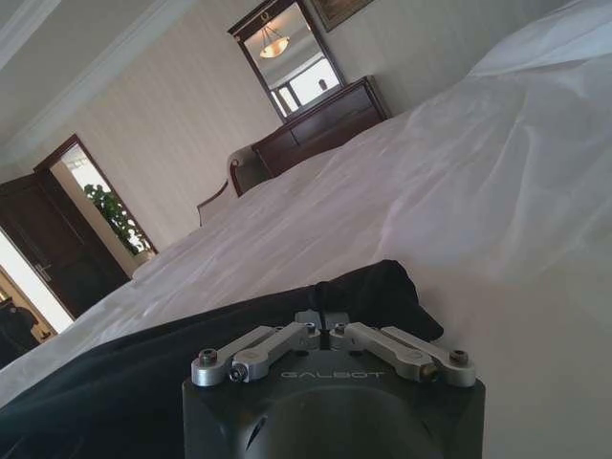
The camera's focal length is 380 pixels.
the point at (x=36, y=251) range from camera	438.2 cm.
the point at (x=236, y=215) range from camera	124.3 cm.
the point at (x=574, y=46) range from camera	65.3 cm.
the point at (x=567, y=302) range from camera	19.3 cm.
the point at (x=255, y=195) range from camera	149.6 cm.
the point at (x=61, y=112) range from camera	418.3 cm.
